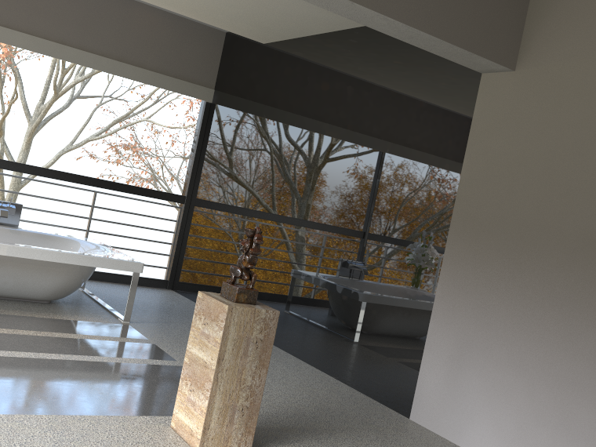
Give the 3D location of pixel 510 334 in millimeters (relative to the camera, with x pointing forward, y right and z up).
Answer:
(4055, 1228, -640)

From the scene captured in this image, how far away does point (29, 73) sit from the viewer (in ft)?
27.6

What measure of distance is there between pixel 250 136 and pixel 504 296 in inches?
140

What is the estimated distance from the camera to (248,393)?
3.33m

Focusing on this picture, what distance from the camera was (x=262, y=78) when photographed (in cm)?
698

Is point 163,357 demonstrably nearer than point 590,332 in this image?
No

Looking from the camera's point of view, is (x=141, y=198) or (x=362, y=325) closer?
(x=362, y=325)

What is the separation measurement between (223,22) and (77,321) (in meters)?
3.08

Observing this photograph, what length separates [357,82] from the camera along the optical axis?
18.6 feet

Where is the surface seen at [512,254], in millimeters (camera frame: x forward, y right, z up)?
(4131, 1263, -182)

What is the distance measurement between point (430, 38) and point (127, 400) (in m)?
2.63

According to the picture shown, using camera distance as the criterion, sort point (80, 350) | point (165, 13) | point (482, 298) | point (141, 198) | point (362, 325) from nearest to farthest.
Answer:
point (482, 298) → point (80, 350) → point (362, 325) → point (165, 13) → point (141, 198)

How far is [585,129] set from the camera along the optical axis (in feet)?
12.7

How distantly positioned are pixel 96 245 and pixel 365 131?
2.68 m

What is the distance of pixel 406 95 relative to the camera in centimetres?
513

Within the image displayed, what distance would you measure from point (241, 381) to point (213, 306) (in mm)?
379

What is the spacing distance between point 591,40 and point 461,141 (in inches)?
40.1

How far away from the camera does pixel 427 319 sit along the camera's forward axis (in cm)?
461

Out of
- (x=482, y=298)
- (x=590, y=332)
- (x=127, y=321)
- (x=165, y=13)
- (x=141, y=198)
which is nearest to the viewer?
(x=590, y=332)

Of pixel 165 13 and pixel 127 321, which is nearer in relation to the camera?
pixel 127 321

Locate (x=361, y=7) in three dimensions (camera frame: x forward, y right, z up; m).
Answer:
(3.67, 0.34, 1.14)

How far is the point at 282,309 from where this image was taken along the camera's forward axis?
6.02 m

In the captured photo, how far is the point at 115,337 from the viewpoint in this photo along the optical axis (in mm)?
5101
